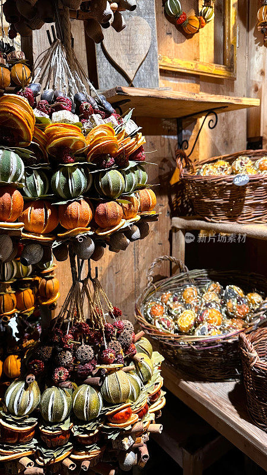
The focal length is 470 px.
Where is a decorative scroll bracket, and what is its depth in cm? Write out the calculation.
Position in the image: (210, 126)
Endpoints: (178, 144), (223, 105)
Size in the image = √((223 − 178)² + (144 − 105)²) = 60 px
Physical size ≈ 19.9 cm
Distance from the camera = focal length × physical size / size in the image = 470 × 19.9 / 60 = 155.9 cm
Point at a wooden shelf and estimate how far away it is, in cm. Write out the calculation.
Position in the image: (174, 103)
Endpoints: (107, 98), (258, 105)
Size in the image = √((258 − 107)² + (105 − 98)²) = 151 px
Physical size ≈ 39.9 cm
Distance from the camera = focal length × physical size / size in the image = 470 × 39.9 / 151 = 124.2 cm
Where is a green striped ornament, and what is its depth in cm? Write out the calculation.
Position in the image: (22, 397)
Endpoints: (9, 411), (36, 382)
Size in the image = √((36 − 9)² + (411 − 382)²) = 40 px
Physical size ≈ 6.5 cm
Distance from the camera = focal length × physical size / size in the image = 470 × 6.5 / 40 = 76.4 cm
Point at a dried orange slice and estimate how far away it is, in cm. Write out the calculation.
Position in the image: (67, 143)
Endpoints: (46, 148), (85, 141)
Size in the image = √((85 − 46)² + (148 − 141)²) = 40 px
Physical size ≈ 5.8 cm
Distance from the camera = focal length × physical size / size in the image = 470 × 5.8 / 40 = 68.2 cm
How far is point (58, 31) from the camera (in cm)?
78.6
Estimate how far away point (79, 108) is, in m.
0.75
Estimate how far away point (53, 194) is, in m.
0.70
